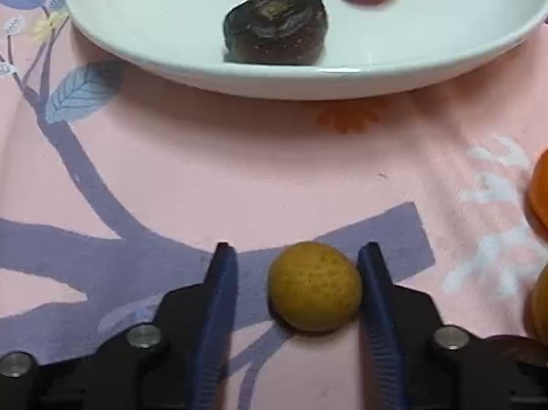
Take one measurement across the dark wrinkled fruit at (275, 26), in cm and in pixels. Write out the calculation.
Actual size ≈ 4.0 cm
Edge pixels: (223, 26), (327, 26)
Size in the image = 327 − 223 = 104 px
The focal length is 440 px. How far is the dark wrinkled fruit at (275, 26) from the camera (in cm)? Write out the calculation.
Distance from the camera = focal length × actual size ÷ size in the image = 440 × 4.0 ÷ 104 = 16.9 cm
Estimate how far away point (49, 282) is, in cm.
12.4
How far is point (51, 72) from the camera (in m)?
0.19
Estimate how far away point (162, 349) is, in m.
0.08
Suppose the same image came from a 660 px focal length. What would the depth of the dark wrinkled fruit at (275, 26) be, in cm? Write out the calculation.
Distance from the camera = focal length × actual size ÷ size in the image = 660 × 4.0 ÷ 104 = 25.4 cm
